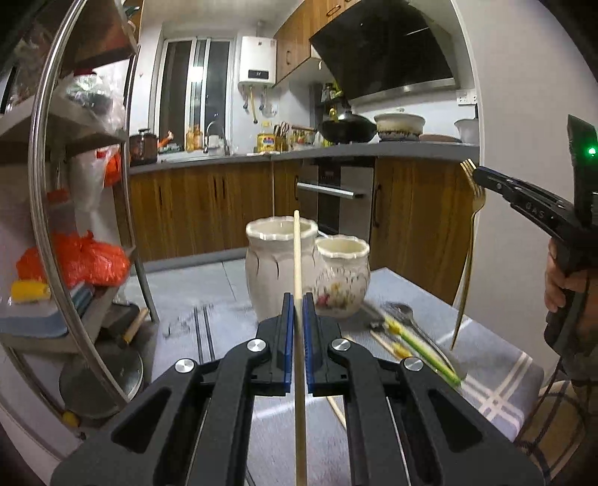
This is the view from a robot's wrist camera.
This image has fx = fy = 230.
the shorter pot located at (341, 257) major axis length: 12.2cm
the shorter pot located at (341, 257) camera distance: 28.0cm
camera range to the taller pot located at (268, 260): 24.3cm
